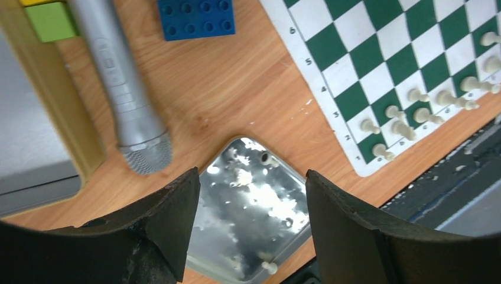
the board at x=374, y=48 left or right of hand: right
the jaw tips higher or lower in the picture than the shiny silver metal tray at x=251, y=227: higher
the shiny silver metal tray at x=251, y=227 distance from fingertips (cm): 22
